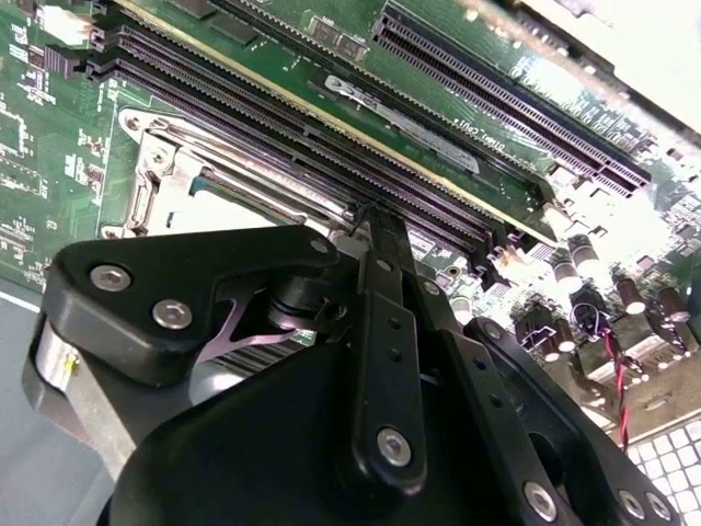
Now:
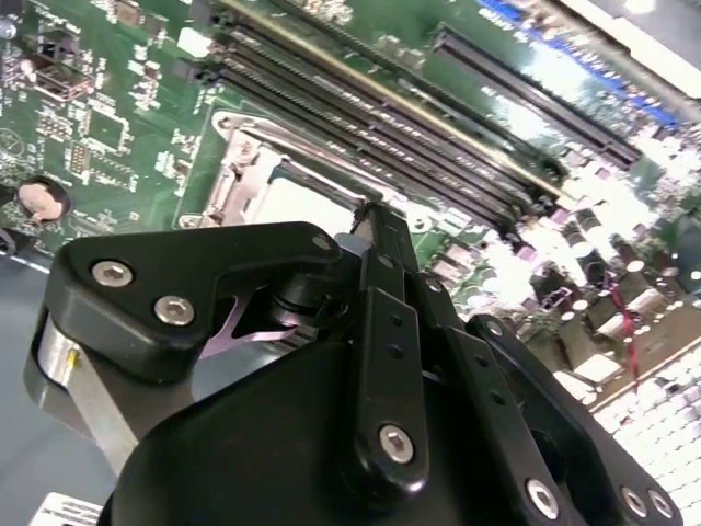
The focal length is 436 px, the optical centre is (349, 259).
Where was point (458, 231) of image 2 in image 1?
[422, 255]
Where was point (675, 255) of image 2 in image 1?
[687, 295]
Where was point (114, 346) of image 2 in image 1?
on the gripper
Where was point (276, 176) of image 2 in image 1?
[199, 188]
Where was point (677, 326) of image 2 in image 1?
[683, 381]
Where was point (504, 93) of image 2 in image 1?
[470, 96]
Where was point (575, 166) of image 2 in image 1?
[565, 185]
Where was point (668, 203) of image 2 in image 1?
[683, 234]
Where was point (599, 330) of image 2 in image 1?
[589, 376]
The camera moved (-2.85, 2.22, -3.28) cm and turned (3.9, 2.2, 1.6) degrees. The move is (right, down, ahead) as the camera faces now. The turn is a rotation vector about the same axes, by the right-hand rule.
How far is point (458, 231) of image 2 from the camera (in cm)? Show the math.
Match in image 1: (422, 255)
Lens distortion: small
Without the rotation = (422, 255) rotated by (-3.9, -2.2, -1.6) degrees = (405, 283)
Shift in x = 405 - 458 = -53 px
Pixels from centre = 405 - 349 = 56 px
Depth = (focal length * move right - pixels from centre * move ahead) / shift = (436 * (-2.85) - 56 * (-3.28)) / (-53) = (-1242.6 - (-183.68)) / (-53) = -1058.92 / (-53) = 20.0 cm
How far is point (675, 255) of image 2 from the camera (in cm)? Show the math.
Match in image 1: (687, 295)
Lens distortion: small
Without the rotation = (687, 295) rotated by (-3.9, -2.2, -1.6) degrees = (664, 315)
Shift in y = 315 - 255 = 60 px
Pixels from centre = 315 - 259 = 56 px
Depth = (focal length * move down - pixels from centre * move ahead) / shift = (436 * 2.22 - 56 * (-3.28)) / 60 = (967.92 - (-183.68)) / 60 = 1151.6 / 60 = 19.2 cm
